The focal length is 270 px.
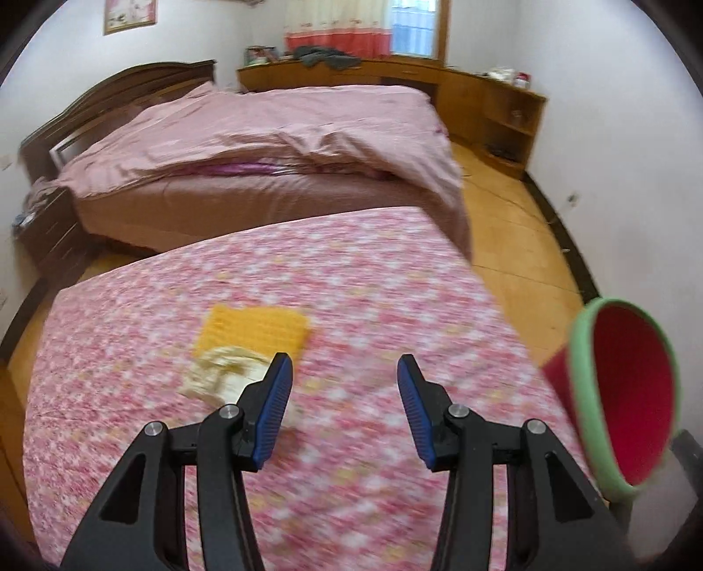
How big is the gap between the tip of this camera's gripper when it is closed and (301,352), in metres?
0.076

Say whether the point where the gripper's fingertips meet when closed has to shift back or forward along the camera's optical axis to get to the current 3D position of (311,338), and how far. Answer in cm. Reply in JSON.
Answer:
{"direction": "forward", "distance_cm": 7.5}

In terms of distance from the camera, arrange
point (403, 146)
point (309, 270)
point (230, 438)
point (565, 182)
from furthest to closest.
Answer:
point (565, 182) → point (403, 146) → point (309, 270) → point (230, 438)

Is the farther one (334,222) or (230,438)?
(334,222)

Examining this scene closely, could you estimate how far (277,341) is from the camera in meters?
0.188

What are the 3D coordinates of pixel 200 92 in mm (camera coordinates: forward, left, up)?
(1626, 1296, 1741)

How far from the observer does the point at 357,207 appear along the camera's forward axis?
2.066ft

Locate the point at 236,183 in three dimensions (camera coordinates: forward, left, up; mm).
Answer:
(664, 309, 297)

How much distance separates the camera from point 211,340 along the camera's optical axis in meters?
0.182

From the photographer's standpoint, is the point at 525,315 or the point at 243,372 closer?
the point at 243,372

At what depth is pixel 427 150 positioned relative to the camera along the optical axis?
560mm

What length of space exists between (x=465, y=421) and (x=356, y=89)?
6.467 ft

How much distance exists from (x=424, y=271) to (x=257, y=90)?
10.886ft

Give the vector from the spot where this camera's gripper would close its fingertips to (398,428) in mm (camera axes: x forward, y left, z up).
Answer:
(28, -33, -56)

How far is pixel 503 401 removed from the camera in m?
0.165

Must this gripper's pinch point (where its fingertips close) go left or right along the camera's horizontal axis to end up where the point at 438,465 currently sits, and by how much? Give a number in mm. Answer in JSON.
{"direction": "right", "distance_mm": 26}

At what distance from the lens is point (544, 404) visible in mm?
158

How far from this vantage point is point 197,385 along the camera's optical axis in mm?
137

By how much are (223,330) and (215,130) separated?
3.454 ft

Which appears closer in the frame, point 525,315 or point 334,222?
point 334,222

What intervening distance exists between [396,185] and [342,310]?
46.7 cm

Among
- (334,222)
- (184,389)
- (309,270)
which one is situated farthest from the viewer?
(334,222)

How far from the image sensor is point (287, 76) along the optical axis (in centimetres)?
222.9

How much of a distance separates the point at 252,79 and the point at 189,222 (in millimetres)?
2772

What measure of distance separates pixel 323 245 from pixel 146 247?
103.4 cm

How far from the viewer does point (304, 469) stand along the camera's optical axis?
0.140m

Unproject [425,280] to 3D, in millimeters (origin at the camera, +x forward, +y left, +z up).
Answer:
(249, -73, 10)
